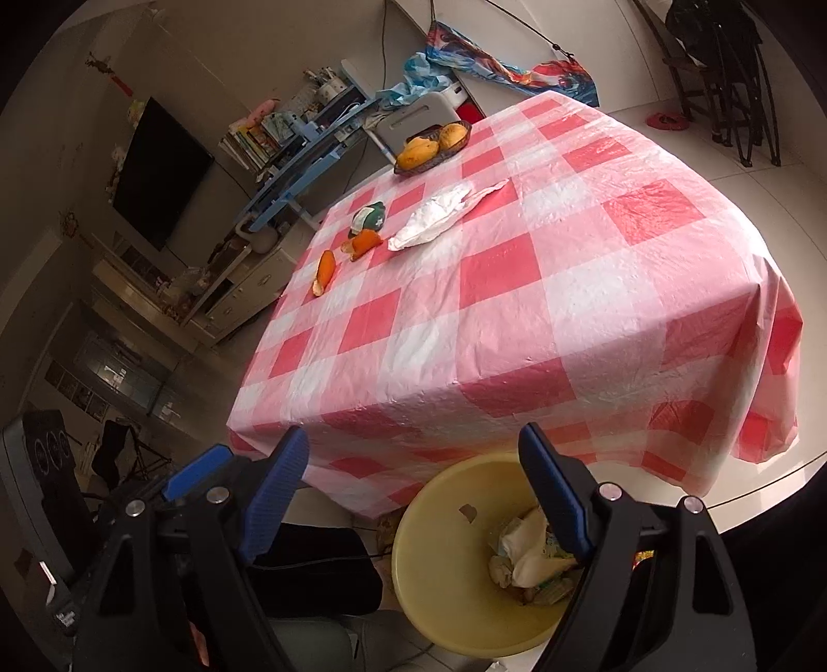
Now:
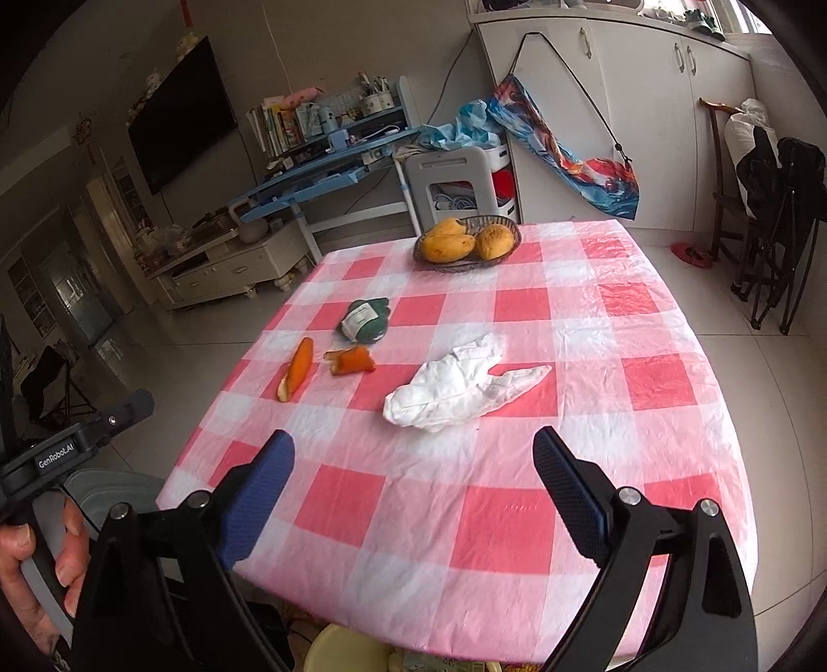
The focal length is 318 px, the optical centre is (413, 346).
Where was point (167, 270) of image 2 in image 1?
[197, 309]
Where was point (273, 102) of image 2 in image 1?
[238, 125]
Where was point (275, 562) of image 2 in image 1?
[325, 387]
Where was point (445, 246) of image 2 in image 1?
[414, 153]
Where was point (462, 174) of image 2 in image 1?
[430, 120]
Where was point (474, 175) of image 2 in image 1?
[440, 117]
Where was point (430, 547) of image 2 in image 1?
[441, 305]
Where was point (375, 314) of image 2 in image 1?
[372, 209]
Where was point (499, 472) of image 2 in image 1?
[483, 243]
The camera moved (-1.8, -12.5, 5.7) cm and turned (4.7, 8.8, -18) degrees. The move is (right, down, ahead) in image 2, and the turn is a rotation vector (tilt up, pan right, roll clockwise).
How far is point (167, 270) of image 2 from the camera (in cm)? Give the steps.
In image 1: (197, 309)
Lens distortion: too large to triangulate
Depth by eye ≈ 181.8 cm
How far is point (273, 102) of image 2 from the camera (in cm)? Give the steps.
In image 1: (238, 125)
Lens distortion: too large to triangulate
Depth by eye ≈ 108.0 cm
